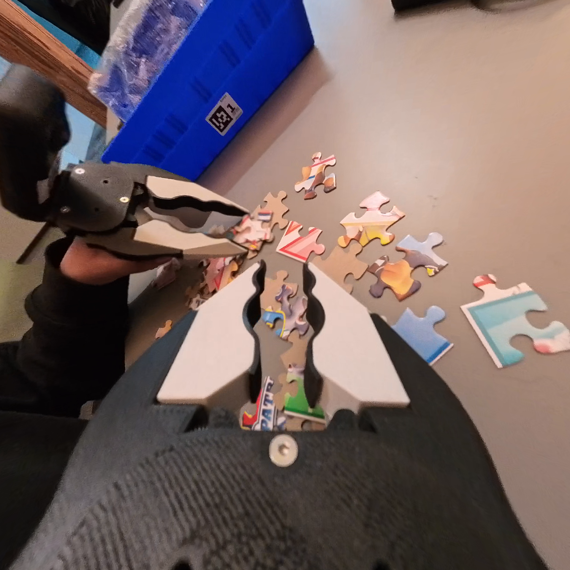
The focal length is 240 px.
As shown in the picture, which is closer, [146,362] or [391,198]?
[146,362]

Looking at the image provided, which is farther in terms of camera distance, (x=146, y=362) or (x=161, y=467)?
(x=146, y=362)

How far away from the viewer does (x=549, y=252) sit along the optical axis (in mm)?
133

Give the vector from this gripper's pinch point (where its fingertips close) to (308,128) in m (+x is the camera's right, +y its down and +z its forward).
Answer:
(0.025, -0.154, 0.104)

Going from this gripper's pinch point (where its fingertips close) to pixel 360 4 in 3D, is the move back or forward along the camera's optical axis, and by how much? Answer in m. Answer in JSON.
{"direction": "forward", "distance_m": 0.109}

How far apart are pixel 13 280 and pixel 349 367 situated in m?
5.289

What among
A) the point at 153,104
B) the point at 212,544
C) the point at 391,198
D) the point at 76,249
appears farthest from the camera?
the point at 153,104

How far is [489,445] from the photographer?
0.126m

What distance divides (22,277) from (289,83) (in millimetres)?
4989

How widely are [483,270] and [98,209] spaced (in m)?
0.288

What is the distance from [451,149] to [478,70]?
6.6 centimetres

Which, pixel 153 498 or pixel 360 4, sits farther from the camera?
pixel 360 4

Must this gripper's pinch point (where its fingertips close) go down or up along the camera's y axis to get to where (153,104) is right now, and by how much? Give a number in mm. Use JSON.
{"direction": "up", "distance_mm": 179}

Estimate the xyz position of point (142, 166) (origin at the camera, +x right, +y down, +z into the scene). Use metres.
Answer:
(-0.139, -0.115, 0.233)

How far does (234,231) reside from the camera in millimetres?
274

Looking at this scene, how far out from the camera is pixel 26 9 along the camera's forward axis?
1654 millimetres

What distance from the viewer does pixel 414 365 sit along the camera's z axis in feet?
0.239

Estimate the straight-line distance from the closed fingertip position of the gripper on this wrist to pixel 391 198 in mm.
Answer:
106

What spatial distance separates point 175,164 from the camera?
318 mm

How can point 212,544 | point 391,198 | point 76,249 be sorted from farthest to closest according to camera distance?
1. point 76,249
2. point 391,198
3. point 212,544

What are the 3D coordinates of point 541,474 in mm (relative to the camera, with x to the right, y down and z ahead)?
(122, 91, 114)

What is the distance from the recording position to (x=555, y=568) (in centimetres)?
10.5

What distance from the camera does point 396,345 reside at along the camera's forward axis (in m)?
0.079

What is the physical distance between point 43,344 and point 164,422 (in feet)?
1.112

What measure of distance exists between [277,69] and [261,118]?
0.053m

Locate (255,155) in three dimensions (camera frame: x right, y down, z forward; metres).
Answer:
(-0.037, -0.159, 0.293)

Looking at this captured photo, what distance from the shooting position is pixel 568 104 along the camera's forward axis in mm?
145
